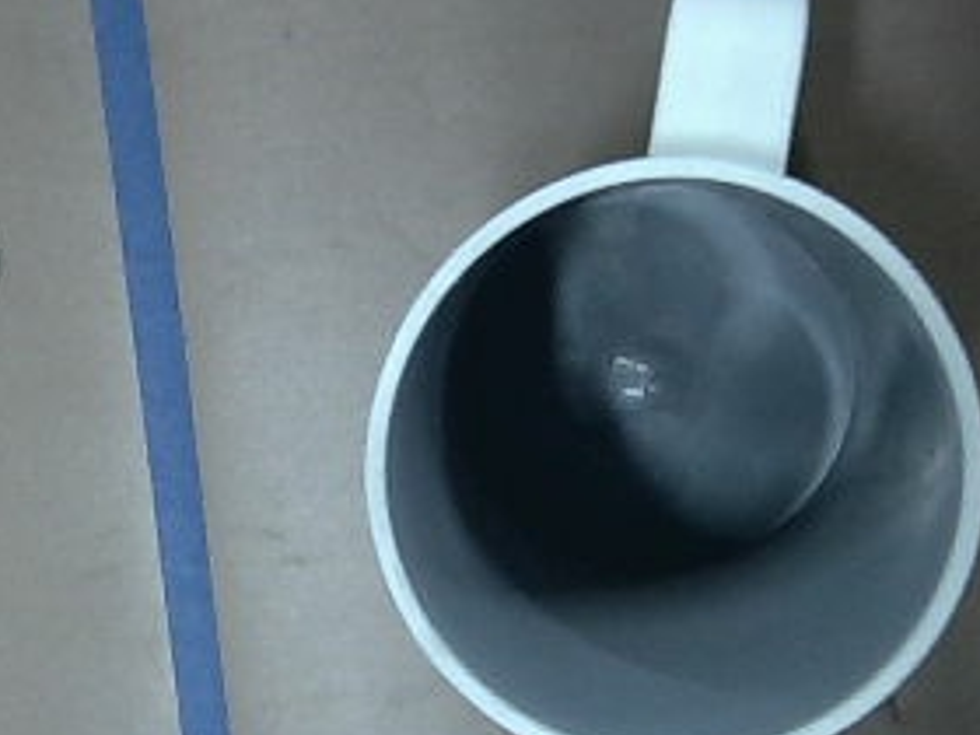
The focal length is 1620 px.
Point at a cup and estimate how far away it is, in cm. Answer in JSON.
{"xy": [677, 456], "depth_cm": 31.0}
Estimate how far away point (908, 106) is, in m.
0.296
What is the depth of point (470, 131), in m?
0.304
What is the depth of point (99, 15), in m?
0.304
